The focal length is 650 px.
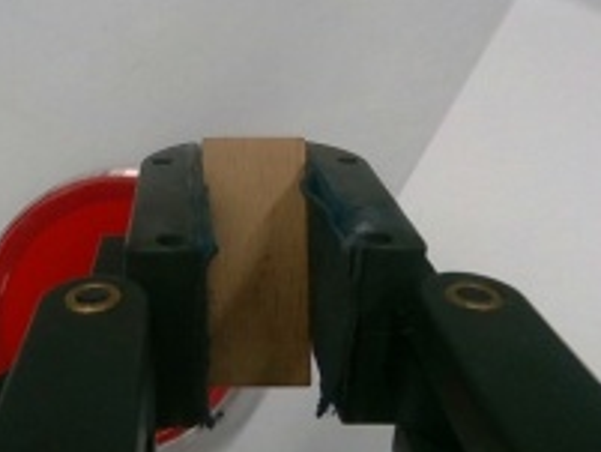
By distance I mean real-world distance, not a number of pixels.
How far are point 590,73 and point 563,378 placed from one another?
0.546 feet

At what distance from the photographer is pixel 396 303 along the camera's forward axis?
0.086 meters

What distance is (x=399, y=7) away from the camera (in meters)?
0.215

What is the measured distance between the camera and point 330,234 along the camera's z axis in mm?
91

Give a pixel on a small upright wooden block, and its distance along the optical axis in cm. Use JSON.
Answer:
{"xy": [258, 258], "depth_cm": 10.1}

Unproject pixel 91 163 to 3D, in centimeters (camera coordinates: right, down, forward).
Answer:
(-6.5, -1.9, 19.5)

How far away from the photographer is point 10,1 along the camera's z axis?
210mm

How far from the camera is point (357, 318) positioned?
0.282ft

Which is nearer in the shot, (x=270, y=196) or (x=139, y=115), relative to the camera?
(x=270, y=196)

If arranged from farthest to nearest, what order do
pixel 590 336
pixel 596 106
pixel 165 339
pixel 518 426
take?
pixel 596 106 > pixel 590 336 > pixel 165 339 > pixel 518 426

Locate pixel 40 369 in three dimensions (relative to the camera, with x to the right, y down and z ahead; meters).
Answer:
(-0.026, 0.014, 0.062)

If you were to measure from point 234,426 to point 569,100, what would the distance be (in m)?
0.138

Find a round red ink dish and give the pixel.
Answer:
(46, 276)

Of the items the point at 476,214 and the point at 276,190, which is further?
the point at 476,214

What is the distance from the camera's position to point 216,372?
100 mm

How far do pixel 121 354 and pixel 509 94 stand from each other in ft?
0.562

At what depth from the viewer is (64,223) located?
176 mm

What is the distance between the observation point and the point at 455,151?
0.201 m

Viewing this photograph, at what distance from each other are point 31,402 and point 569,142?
0.601ft
